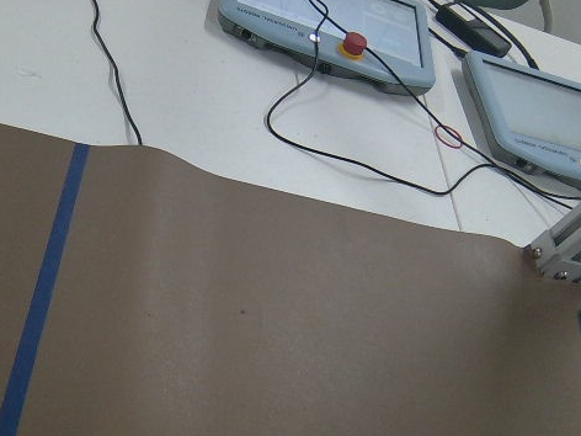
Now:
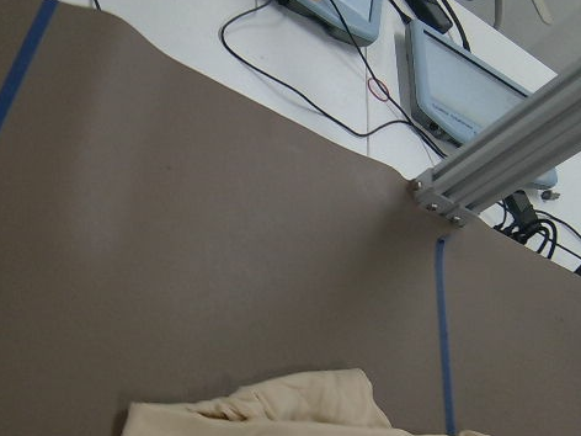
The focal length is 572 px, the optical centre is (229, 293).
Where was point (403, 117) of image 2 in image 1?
[483, 160]
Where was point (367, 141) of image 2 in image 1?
[451, 198]
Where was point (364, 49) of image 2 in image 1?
[423, 97]
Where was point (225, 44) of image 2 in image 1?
[274, 132]
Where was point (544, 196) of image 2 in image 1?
out of view
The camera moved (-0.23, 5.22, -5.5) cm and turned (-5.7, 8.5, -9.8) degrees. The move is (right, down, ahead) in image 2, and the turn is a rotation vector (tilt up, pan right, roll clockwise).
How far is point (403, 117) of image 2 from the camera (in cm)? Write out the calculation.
Match in image 1: (483, 160)
Lens distortion: small
Without the rotation = (483, 160) rotated by (5.7, -8.5, 9.8) degrees = (415, 145)
Disparity in y = 145 - 117 = 28 px
Pixels from centre = 145 - 293 = -148 px
Depth = (focal length * move down - pixels from centre * move ahead) / disparity = (572 * 5.22 - (-148) * (-5.5)) / 28 = (2985.84 - 814) / 28 = 2171.84 / 28 = 77.6 cm
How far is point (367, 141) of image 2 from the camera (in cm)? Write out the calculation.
Match in image 1: (451, 198)
Lens distortion: small
Without the rotation = (451, 198) rotated by (5.7, -8.5, 9.8) degrees = (378, 176)
Disparity in y = 176 - 141 = 35 px
Pixels from centre = 176 - 293 = -117 px
Depth = (focal length * move down - pixels from centre * move ahead) / disparity = (572 * 5.22 - (-117) * (-5.5)) / 35 = (2985.84 - 643.5) / 35 = 2342.34 / 35 = 66.9 cm
